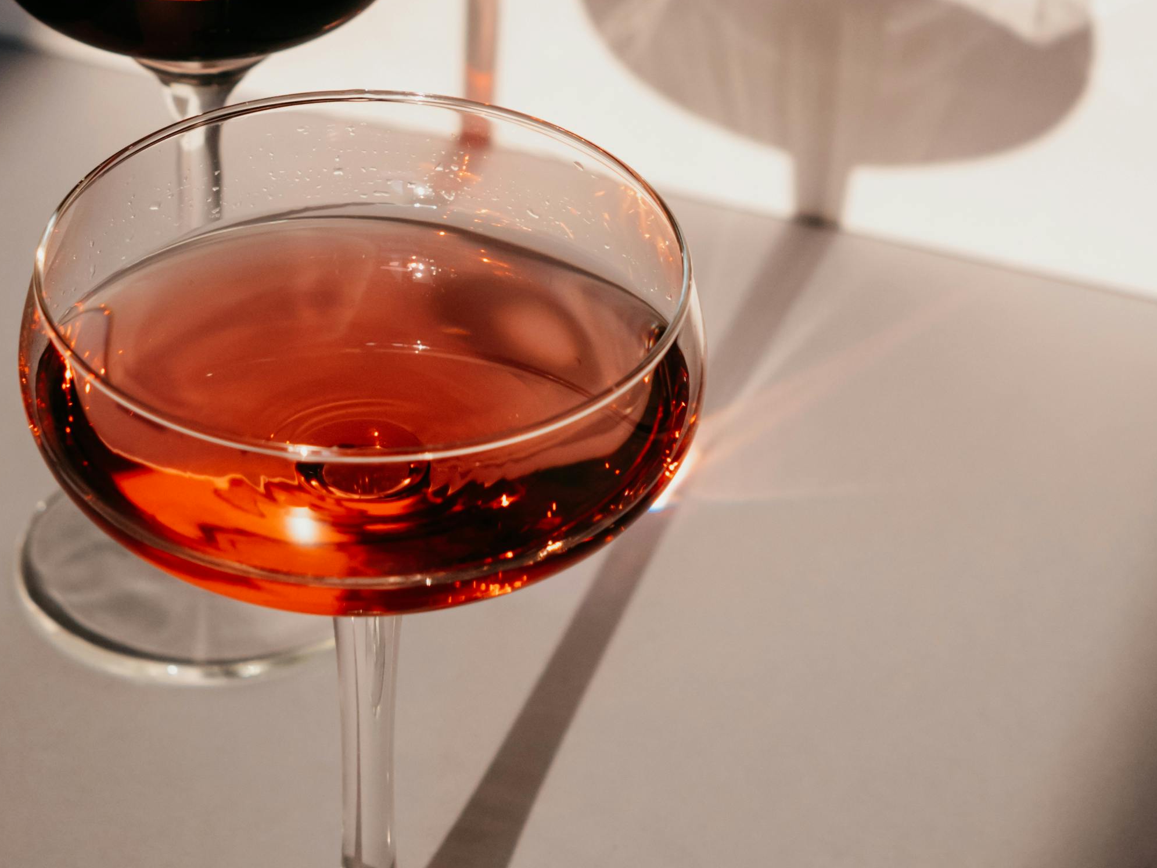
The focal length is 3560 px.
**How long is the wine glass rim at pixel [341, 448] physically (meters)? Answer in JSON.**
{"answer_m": 0.103}

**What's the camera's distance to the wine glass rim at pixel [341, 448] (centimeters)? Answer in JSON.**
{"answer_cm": 56.8}

